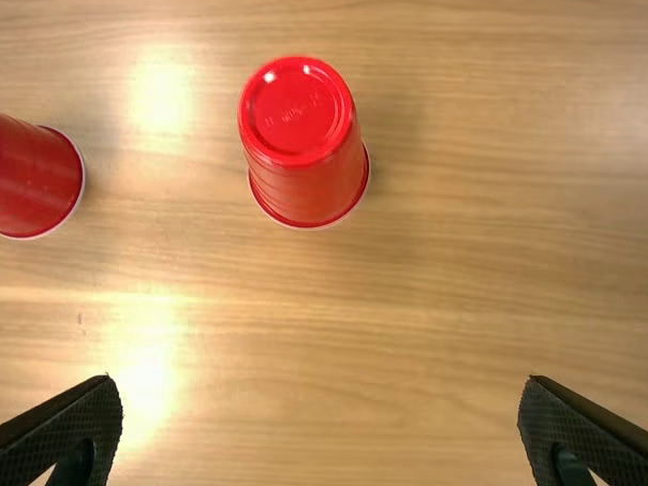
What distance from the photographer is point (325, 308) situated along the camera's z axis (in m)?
0.32

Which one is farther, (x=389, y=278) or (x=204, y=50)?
(x=204, y=50)

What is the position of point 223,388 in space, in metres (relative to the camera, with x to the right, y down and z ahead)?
(-0.077, 0.113, 0.318)

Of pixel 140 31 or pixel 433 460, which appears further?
pixel 140 31

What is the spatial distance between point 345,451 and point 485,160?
0.819 ft

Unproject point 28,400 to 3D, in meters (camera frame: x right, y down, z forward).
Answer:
(-0.234, 0.125, 0.321)

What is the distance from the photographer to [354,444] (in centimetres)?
31.0

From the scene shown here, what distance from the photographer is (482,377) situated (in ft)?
1.03

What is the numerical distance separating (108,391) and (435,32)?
35.6 cm

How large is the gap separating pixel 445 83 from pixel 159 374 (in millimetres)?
326

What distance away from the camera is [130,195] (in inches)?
13.27

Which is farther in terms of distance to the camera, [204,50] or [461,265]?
[204,50]

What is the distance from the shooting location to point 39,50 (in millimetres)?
354

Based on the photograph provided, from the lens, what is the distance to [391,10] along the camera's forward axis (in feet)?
1.14

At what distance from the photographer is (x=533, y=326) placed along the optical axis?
0.32 meters

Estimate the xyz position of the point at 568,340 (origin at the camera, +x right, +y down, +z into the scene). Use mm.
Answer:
(185, 74, 314)

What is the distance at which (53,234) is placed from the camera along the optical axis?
0.34m

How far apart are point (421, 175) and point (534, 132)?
98 millimetres

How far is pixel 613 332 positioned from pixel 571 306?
36 millimetres

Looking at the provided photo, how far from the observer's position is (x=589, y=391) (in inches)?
12.20

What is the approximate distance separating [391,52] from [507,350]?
255 mm
